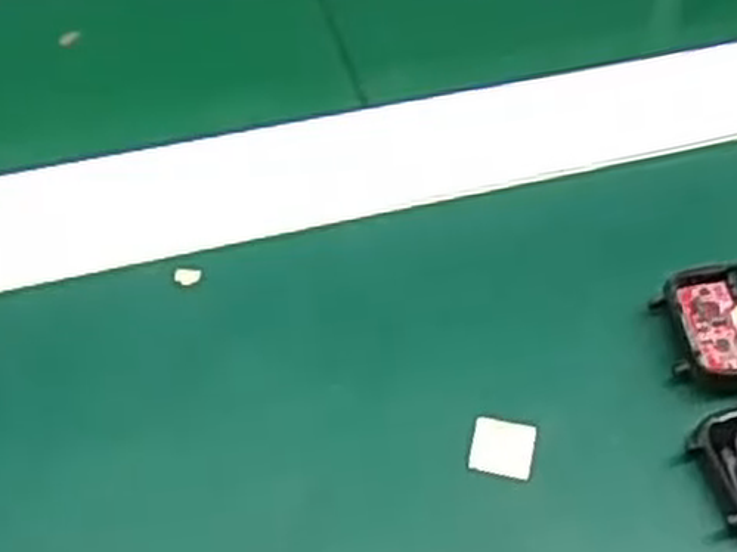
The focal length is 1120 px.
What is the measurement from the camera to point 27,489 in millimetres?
286

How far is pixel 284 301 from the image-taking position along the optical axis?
1.027 ft

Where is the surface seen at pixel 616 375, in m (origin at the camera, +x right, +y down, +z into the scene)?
(0.067, 0.027, 0.297)

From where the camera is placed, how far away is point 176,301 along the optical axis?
315 mm

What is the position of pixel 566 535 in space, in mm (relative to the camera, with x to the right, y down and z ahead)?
(48, 64, 271)

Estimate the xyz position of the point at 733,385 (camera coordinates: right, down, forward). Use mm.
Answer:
(98, 30, 291)

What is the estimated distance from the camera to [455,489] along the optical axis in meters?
0.281

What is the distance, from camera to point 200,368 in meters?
0.303

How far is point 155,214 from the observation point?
367 millimetres

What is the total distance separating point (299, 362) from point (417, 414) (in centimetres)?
3.5

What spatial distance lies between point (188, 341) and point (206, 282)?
19 millimetres

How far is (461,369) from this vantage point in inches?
11.79

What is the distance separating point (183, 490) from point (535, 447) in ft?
0.289

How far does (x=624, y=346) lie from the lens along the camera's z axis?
30.2 cm

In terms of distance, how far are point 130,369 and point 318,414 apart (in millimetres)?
50

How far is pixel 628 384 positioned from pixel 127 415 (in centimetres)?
13.0

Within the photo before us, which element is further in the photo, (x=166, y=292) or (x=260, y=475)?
(x=166, y=292)

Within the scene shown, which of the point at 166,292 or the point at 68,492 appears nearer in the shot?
the point at 68,492

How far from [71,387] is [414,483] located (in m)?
0.092

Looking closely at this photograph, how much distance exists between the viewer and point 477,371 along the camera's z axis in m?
0.299

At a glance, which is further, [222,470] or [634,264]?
[634,264]
